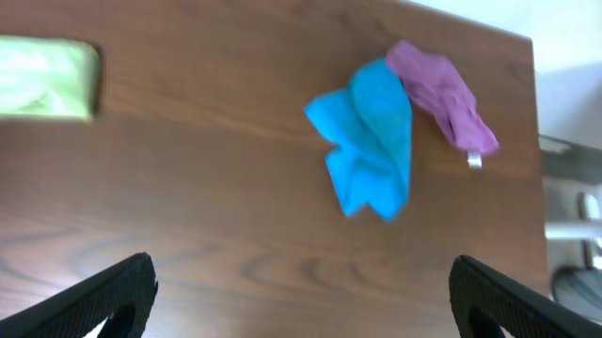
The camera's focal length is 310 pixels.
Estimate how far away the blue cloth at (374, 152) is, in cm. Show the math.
Physical size ≈ 24.0 cm
Edge pixels: (349, 84), (397, 213)
Size in the image = √((397 − 349)² + (213 − 84)²) = 138 px
Distance = focal length × physical size ÷ size in the image = 310 × 24.0 ÷ 138 = 53.9 cm
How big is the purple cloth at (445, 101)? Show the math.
Physical size ≈ 25.9 cm
Edge pixels: (403, 40), (481, 153)
Size in the image = √((481 − 403)² + (153 − 40)²) = 137 px
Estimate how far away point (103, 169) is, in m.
0.438
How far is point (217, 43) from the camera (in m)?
0.515
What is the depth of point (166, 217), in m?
0.444
